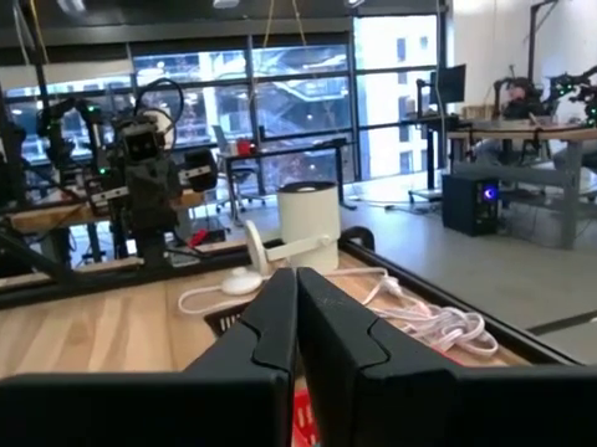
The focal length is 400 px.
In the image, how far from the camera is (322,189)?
666mm

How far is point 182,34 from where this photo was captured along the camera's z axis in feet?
13.141

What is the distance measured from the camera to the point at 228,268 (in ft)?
2.481

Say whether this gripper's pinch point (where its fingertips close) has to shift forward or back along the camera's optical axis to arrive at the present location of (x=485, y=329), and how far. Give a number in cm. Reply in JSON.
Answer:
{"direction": "forward", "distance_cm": 35.7}

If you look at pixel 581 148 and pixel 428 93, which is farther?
pixel 428 93

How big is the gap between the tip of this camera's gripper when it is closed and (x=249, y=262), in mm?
669

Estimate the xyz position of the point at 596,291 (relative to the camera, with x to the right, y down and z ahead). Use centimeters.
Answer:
(163.0, 37.3, 235.9)

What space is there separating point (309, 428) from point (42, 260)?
564 mm

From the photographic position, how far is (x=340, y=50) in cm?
466.7

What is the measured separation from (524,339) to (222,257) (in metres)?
0.507

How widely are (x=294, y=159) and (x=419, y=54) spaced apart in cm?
203.8

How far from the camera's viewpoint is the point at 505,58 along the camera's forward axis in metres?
4.219

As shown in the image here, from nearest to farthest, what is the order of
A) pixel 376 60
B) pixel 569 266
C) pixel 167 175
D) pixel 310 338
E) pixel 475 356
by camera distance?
pixel 310 338 < pixel 475 356 < pixel 167 175 < pixel 569 266 < pixel 376 60

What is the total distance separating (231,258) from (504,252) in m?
2.753

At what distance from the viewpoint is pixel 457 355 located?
1.415 feet

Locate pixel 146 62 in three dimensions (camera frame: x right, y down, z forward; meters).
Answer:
(-1.549, -1.637, 3.964)

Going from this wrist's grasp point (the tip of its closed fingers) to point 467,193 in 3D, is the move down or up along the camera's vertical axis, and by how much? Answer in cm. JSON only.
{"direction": "up", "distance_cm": 26.1}

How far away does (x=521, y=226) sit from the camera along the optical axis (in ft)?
11.104

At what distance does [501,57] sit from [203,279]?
178.94 inches

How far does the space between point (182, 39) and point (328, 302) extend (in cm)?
458.6

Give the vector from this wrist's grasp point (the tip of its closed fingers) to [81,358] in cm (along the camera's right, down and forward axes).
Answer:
(-27.2, 15.2, 37.4)

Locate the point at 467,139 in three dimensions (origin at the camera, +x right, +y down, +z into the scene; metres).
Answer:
(1.470, -0.738, 3.673)

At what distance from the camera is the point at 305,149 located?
466.3cm

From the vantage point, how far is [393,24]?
4.810 metres

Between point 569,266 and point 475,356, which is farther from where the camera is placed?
point 569,266

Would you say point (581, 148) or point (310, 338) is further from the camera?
point (581, 148)

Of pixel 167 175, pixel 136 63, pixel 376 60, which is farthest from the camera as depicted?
pixel 376 60
